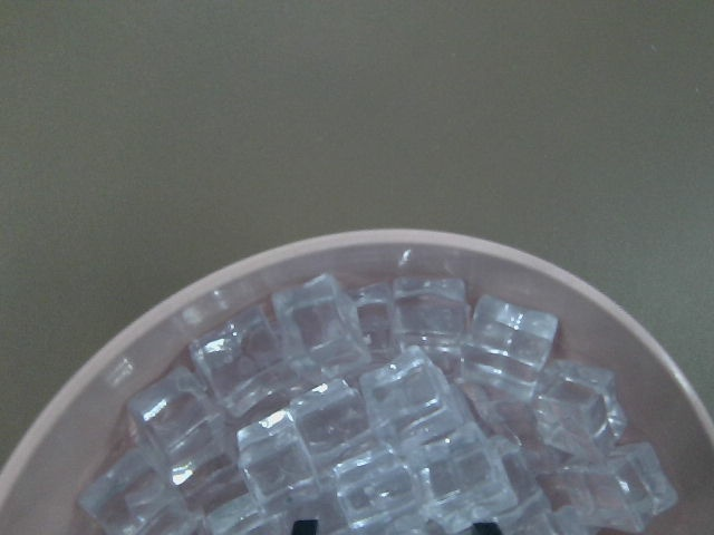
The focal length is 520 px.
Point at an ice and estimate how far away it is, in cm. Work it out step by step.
Position in the image: (324, 342)
Edge pixels: (306, 283), (334, 377)
Span in pixels = sqrt((334 - 306)**2 + (377 - 283)**2) = 98 px
Physical span ~ 3.0 cm
Depth = focal length * physical span / span in pixels = 520 * 3.0 / 98 = 15.9 cm
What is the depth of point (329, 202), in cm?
22.2
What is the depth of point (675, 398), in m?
0.143
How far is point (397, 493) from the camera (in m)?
0.153
